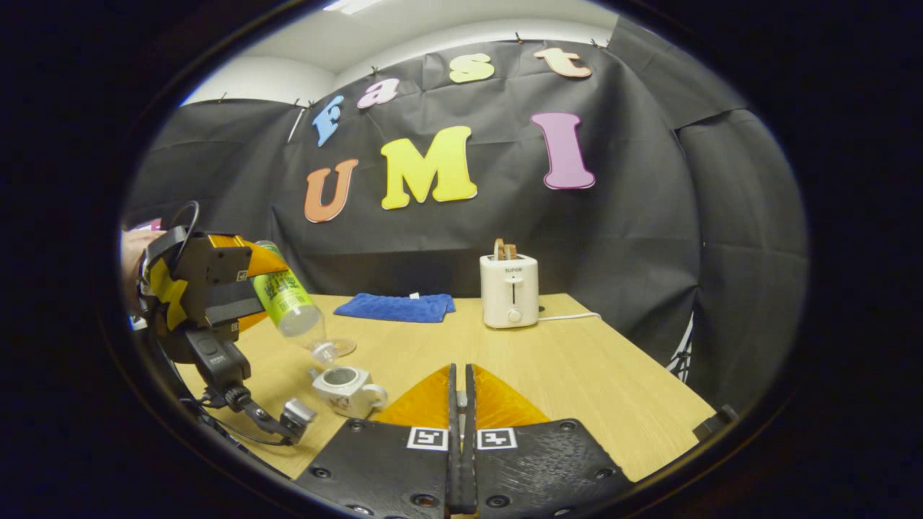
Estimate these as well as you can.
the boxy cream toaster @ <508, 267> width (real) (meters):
0.123
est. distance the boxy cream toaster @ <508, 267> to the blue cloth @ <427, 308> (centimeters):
29.9
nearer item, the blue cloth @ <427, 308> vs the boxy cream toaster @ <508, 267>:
boxy cream toaster
